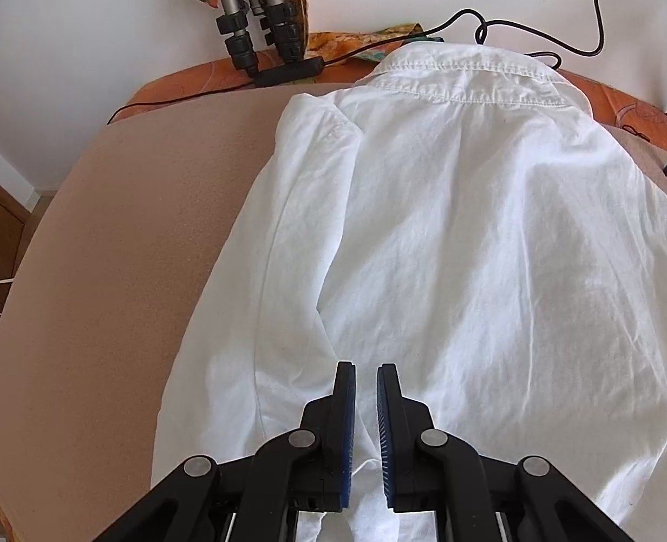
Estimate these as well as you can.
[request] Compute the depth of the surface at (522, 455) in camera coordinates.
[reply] 0.108 m
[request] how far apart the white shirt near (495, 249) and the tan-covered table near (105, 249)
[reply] 0.276 m
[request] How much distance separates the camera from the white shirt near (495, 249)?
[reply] 0.145 m
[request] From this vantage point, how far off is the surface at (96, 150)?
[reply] 0.331 m
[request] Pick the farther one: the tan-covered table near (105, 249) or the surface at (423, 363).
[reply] the tan-covered table near (105, 249)
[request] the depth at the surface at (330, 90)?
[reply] 0.249 m
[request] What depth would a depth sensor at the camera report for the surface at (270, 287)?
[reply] 0.145 m
